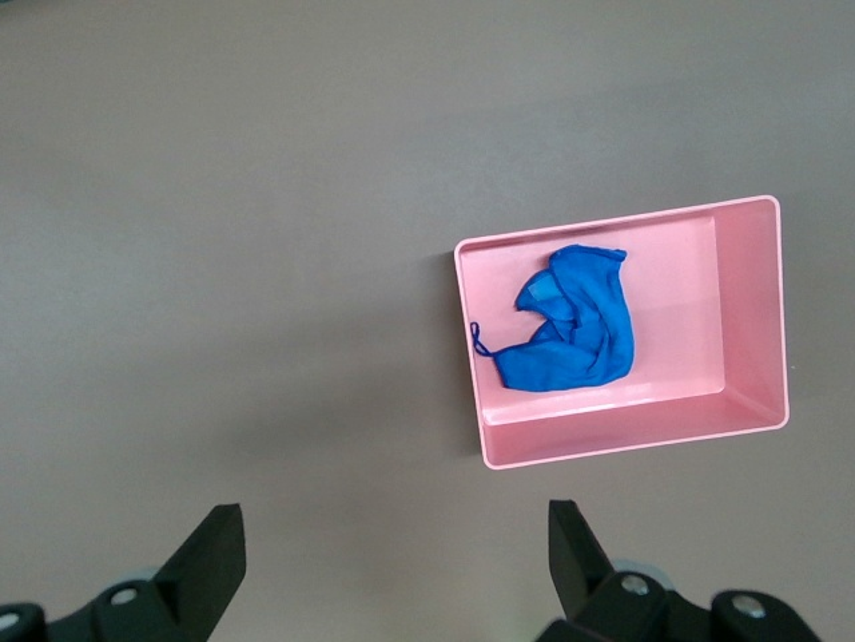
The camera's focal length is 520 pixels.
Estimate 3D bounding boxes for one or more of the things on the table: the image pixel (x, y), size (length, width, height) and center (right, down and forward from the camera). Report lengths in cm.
- pink plastic bin: [703, 284], [33.2, 25.0, 8.0], [21.1, 1.1, 58.2] cm

